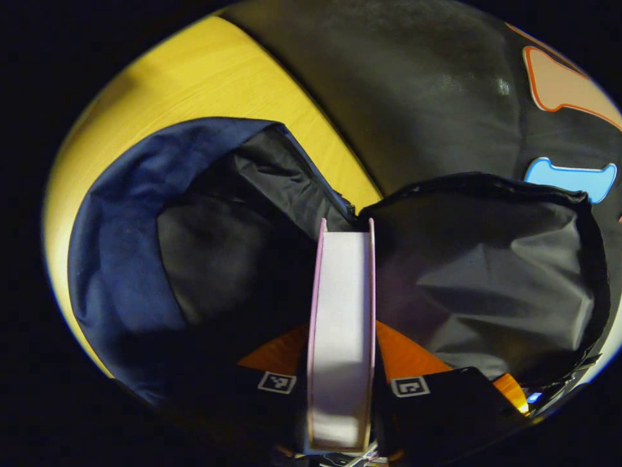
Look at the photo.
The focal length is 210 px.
**Straight-line distance, the spot at pixel [352, 255] to the book at pixel [341, 325]?**
Approx. 47 millimeters.

**Figure out whether the book at pixel [341, 325] or the spot at pixel [352, 255] is nearer the camera.**
The book at pixel [341, 325].

**Now determine: the spot at pixel [270, 231] or the spot at pixel [411, 374], which is farther from the camera?**
The spot at pixel [270, 231].

**If I'm looking through this camera, how far away is the spot at pixel [259, 359]?**
Approx. 84 millimeters.

**depth of the spot at pixel [253, 364]**
Approx. 79 millimeters.

**The spot at pixel [305, 257] — depth?**
Approx. 186 millimeters.

**How far apart, point to point, are the spot at pixel [305, 257] and the spot at pixel [321, 352]?**
Approx. 107 millimeters.

